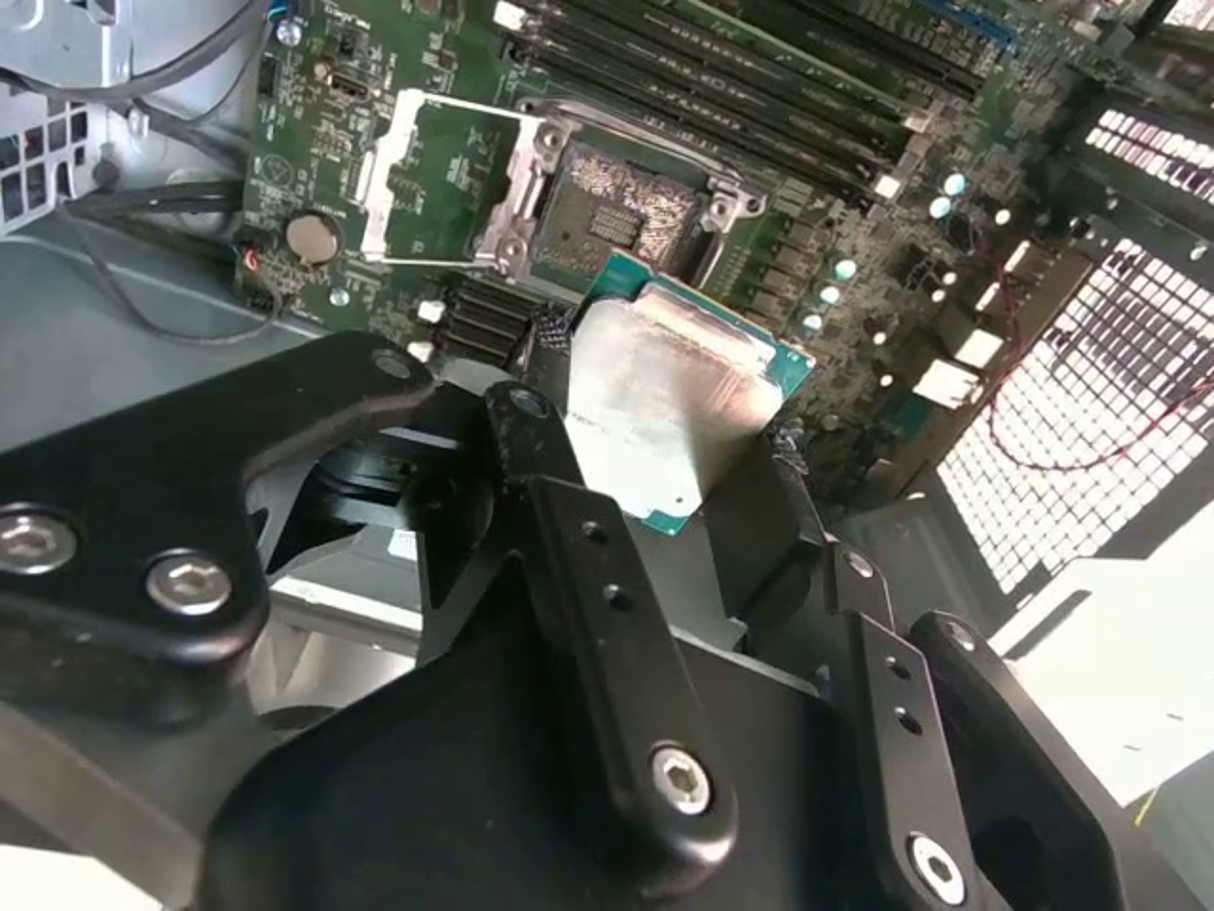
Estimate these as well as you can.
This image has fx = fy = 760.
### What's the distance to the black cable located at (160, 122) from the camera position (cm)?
Around 29.8 cm

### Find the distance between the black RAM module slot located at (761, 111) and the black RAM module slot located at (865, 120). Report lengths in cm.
Around 3.8 cm

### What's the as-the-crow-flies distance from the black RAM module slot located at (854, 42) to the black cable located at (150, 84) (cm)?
Around 22.7 cm

